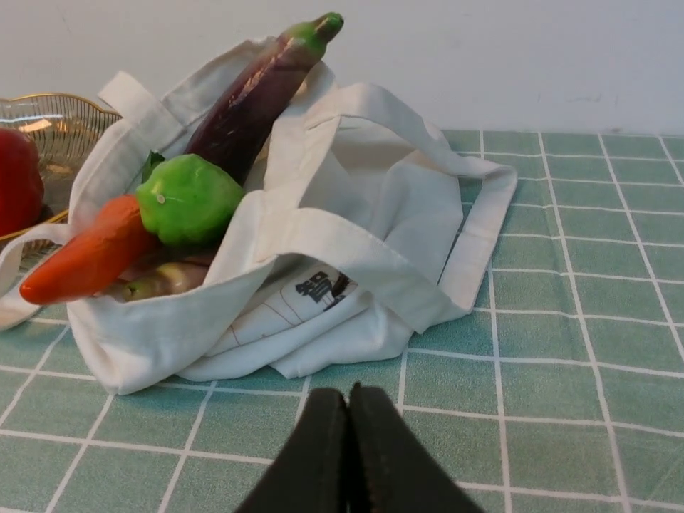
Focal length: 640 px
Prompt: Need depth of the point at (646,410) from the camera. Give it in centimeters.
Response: Maybe 31.3cm.

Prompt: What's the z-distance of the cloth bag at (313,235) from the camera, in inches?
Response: About 11.4in.

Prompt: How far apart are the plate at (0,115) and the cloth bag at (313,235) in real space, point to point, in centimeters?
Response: I'd say 35.6cm.

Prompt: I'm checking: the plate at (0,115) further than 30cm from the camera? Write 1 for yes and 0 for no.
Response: 1

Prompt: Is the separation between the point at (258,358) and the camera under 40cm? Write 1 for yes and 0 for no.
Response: 1

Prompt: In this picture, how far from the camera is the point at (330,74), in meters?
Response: I'd say 0.384m.

